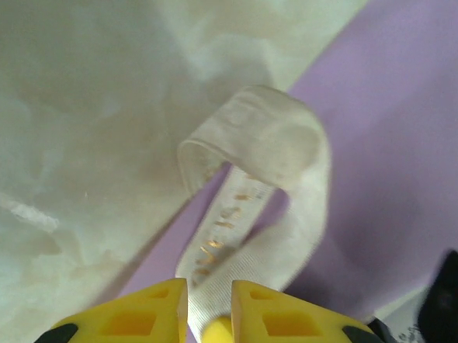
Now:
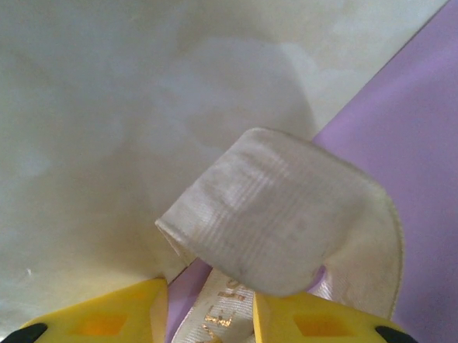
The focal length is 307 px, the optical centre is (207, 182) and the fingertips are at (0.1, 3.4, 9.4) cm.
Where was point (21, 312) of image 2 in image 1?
[72, 232]
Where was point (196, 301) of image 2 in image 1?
[198, 228]
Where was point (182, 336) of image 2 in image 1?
[187, 257]
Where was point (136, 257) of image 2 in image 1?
[159, 187]
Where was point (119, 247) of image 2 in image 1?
[150, 178]
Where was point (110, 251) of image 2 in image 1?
[143, 181]
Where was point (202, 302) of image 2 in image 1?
[202, 229]
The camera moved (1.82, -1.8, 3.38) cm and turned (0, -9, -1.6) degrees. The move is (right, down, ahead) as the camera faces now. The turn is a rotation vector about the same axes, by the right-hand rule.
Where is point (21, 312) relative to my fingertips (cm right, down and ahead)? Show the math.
Match in image 1: (72, 232)
Lens distortion: small
Without the rotation = (72, 232) rotated by (0, 9, 1.6) degrees = (125, 226)
Shift in x = 125 - 21 = 104 px
Pixels from centre = 125 - 207 = -82 px
Depth = (focal length × move right - pixels from centre × move ahead) / shift = (307 × 1.82 - (-82) × 3.38) / 104 = (558.74 - (-277.16)) / 104 = 835.9 / 104 = 8.0 cm
Right of the camera ≈ -5.0 cm
Down from the camera ≈ 3.5 cm
From the fingertips = (right, down, depth) - fingertips = (-5.0, 3.5, 8.0) - (0.1, 3.4, 9.4) = (-5.1, 0.1, -1.4) cm
Would closing now pinch that exact spot? no
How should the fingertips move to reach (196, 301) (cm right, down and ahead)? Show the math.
Match in image 1: (198, 228)
Lens distortion: small
Without the rotation = (198, 228) rotated by (0, 9, 1.6) degrees = (245, 229)
Shift in y = 229 - 301 = -72 px
Pixels from centre = 229 - 182 = 47 px
Depth = (focal length × move down - pixels from centre × move ahead) / shift = (307 × (-1.8) - 47 × 3.38) / (-72) = (-552.6 - 158.86) / (-72) = -711.46 / (-72) = 9.9 cm
Right of the camera = (x - centre x) × depth / focal length = (196 - 207) × 9.9 / 307 = -0.4 cm
Down from the camera = (y - centre y) × depth / focal length = (301 - 182) × 9.9 / 307 = 3.8 cm
From the fingertips = (right, down, depth) - fingertips = (-0.4, 3.8, 9.9) - (0.1, 3.4, 9.4) = (-0.5, 0.4, 0.5) cm
Would closing now pinch that exact spot? yes
